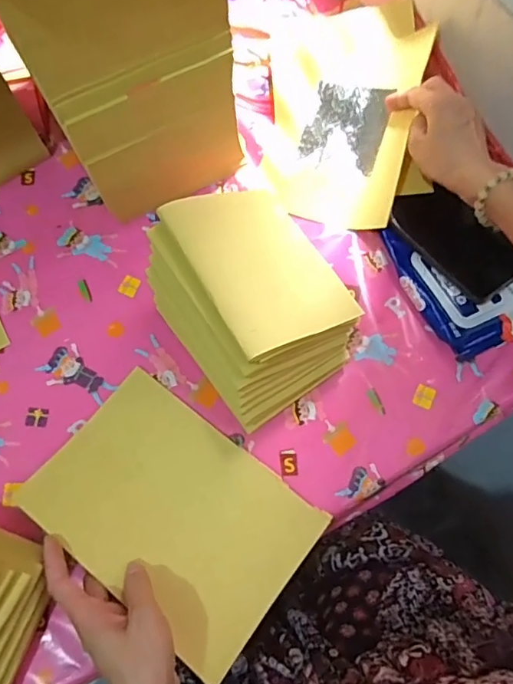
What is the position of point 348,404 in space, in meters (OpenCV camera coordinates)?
(0.087, 0.059, 0.505)

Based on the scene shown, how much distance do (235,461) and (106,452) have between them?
12.0 cm

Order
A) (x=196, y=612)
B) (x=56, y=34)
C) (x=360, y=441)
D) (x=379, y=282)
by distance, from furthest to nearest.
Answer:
(x=379, y=282) → (x=360, y=441) → (x=196, y=612) → (x=56, y=34)

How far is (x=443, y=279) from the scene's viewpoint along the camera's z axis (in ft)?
1.743

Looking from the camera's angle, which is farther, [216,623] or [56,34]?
[216,623]

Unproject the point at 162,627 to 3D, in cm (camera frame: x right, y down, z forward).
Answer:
(-6.8, 20.8, 38.5)

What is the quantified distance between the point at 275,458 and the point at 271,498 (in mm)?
36

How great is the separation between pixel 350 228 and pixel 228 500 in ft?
0.982

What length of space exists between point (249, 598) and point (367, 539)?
0.196 m

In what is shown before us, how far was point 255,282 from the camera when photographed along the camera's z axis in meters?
0.444

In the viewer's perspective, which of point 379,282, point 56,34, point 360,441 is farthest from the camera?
point 379,282

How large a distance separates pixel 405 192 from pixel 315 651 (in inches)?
17.91

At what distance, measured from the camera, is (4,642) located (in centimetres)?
40.5

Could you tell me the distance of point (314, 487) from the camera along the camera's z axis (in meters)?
0.479

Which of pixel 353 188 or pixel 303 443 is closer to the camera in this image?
pixel 303 443

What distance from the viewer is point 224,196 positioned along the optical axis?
19.06 inches

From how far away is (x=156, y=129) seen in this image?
48.6cm

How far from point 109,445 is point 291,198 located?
322 millimetres

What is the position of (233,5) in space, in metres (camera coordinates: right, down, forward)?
(-0.029, -0.428, 0.684)

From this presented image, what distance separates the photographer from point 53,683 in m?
0.433

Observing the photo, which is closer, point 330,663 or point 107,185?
point 330,663

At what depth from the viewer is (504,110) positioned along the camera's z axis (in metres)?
0.549

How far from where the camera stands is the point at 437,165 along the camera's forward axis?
20.02 inches
